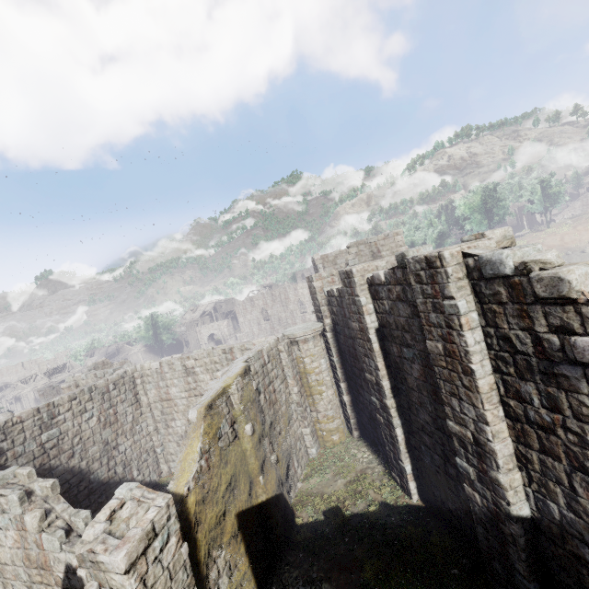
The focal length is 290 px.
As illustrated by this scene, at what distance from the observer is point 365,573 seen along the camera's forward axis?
328 inches

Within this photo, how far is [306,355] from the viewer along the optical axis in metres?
14.9

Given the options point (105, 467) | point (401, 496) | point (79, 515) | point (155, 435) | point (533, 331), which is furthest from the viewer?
point (155, 435)

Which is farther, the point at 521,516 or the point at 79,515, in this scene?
the point at 79,515

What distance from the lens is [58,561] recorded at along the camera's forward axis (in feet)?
21.1

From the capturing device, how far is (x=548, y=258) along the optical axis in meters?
4.54

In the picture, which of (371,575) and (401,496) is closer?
(371,575)

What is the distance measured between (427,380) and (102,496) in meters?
16.5

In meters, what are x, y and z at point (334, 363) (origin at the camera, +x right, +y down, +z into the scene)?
(2.05, 3.56, 15.09)

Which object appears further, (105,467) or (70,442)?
(105,467)

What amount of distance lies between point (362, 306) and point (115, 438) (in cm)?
1515

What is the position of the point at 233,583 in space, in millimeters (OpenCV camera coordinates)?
(-1645, 7753, 7914)

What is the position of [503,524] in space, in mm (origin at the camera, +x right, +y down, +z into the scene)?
(4435, 4864, 6238)

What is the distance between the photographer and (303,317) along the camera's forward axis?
5575 cm

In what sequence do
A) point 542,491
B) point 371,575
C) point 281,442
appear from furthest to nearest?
point 281,442, point 371,575, point 542,491

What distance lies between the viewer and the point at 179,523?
677 centimetres

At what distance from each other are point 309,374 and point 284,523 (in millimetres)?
6120

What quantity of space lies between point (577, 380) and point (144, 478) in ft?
65.4

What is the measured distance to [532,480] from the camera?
574 cm

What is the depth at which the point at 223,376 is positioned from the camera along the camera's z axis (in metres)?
10.5

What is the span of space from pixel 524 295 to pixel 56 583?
11319mm

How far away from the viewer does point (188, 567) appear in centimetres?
644

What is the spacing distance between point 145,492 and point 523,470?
25.9ft
